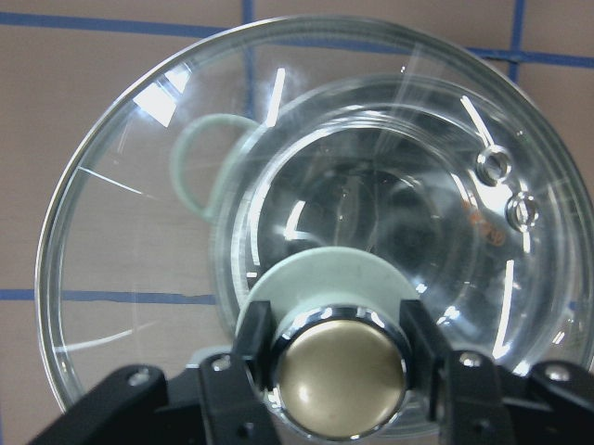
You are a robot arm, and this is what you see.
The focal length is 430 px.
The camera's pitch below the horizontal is 81°.
